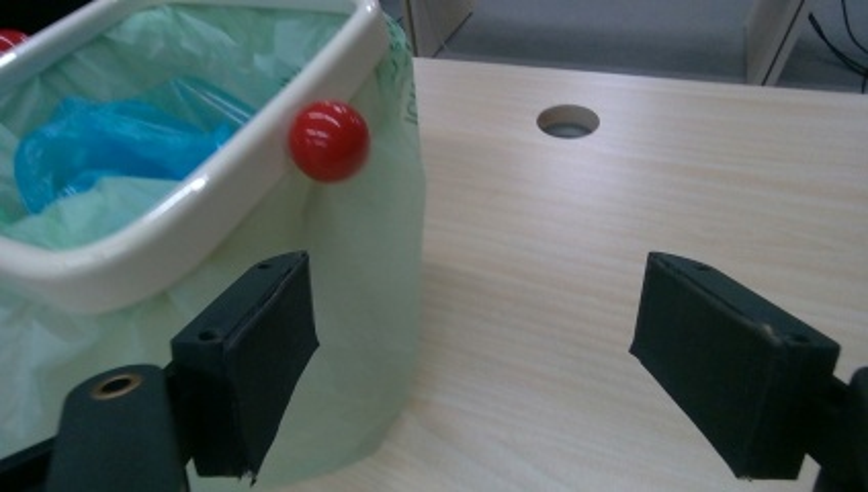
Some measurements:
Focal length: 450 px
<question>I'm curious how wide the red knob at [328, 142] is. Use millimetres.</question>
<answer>~24 millimetres</answer>
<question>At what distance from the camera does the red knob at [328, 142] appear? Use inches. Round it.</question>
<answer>~5 inches</answer>
